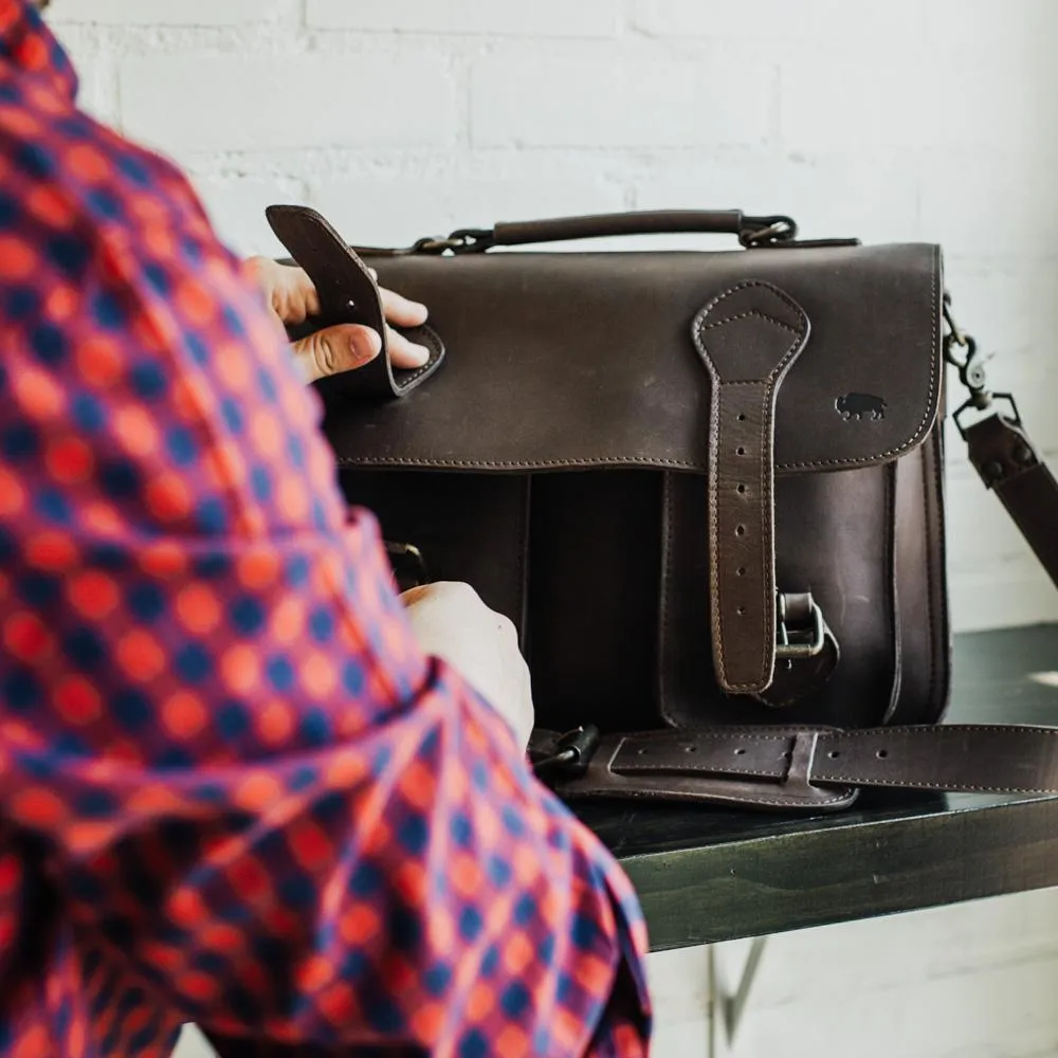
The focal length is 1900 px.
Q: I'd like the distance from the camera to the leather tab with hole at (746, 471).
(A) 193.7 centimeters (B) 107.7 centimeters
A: B
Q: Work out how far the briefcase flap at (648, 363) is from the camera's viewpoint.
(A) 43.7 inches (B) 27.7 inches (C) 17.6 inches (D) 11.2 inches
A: A
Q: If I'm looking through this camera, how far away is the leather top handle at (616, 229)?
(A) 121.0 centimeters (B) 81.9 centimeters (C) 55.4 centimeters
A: A
